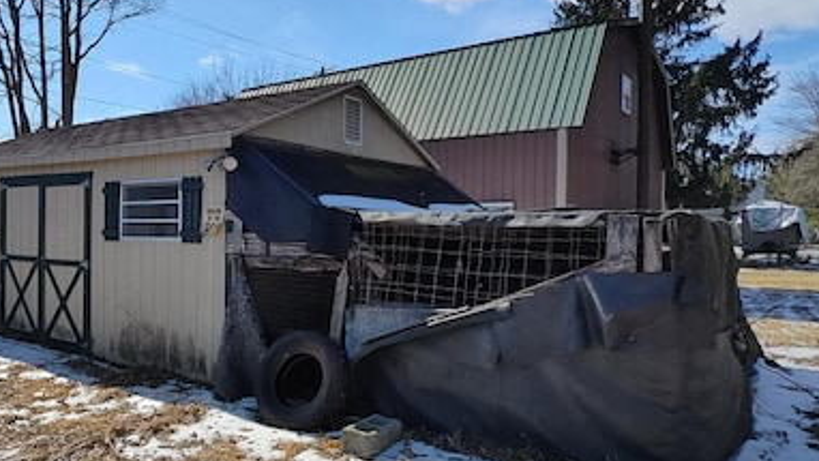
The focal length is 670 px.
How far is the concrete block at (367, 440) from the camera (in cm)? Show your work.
Edge pixels: (341, 450), (402, 424)
Actual size ≈ 43.6 cm
Size in pixels = √((402 - 341)² + (450 - 424)²) = 66 px
Depth = focal length · actual size / size in pixels = 670 · 43.6 / 66 = 442.6 cm
